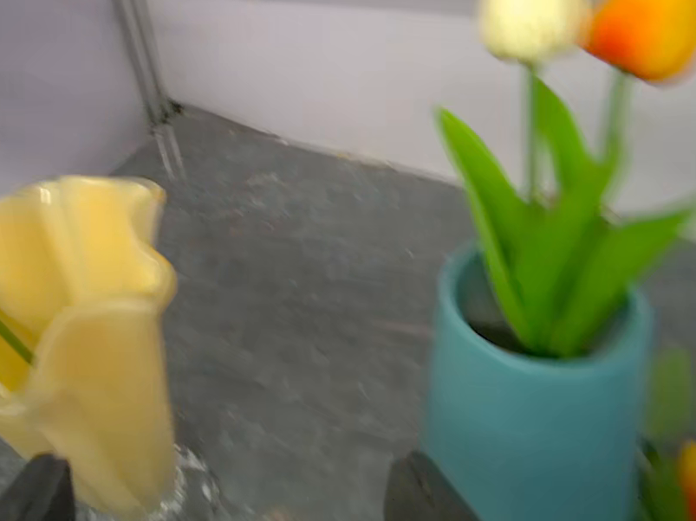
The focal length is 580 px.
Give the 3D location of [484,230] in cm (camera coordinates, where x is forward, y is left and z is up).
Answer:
(25.2, -5.2, 1.3)

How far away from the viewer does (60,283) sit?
0.313 meters

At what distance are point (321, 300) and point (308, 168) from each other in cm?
19.9

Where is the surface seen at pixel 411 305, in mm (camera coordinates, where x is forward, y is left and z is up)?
(544, -50, -33)

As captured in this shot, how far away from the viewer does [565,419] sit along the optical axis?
0.232m

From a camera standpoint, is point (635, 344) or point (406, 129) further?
point (406, 129)

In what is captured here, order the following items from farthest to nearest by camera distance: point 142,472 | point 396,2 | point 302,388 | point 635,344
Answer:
point 396,2 > point 302,388 > point 142,472 > point 635,344

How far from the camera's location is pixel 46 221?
304mm

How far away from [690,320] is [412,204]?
24.1 centimetres

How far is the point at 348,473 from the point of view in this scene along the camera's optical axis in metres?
0.440

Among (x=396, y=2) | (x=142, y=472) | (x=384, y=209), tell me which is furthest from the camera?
(x=384, y=209)

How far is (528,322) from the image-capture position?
0.257 m

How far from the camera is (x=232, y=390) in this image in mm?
486

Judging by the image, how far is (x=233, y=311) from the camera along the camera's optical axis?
1.795 feet

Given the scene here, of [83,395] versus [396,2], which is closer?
[83,395]

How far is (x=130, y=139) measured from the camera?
0.760 metres

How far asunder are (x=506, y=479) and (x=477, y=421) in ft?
0.073

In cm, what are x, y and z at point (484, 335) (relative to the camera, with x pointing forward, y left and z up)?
(27.0, -5.3, -2.7)

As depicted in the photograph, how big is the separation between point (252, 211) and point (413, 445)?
0.295 meters

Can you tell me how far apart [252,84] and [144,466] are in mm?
531

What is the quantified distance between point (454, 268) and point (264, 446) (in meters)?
0.251

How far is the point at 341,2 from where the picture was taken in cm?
60.8

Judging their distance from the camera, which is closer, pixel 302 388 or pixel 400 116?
pixel 302 388
